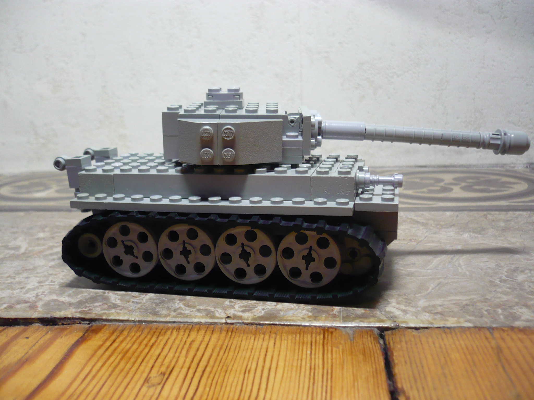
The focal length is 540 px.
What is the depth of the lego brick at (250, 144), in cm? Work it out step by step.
Edges: (218, 141), (282, 141)
Actual span ≈ 2.4 cm
Span in pixels = 282 - 218 = 64 px
Depth = focal length * actual span / span in pixels = 540 * 2.4 / 64 = 20.2 cm
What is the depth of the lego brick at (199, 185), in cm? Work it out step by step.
Edges: (114, 182), (310, 187)
Actual span ≈ 7.8 cm
Span in pixels = sqrt((310 - 114)^2 + (187 - 182)^2) = 196 px
Depth = focal length * actual span / span in pixels = 540 * 7.8 / 196 = 21.5 cm
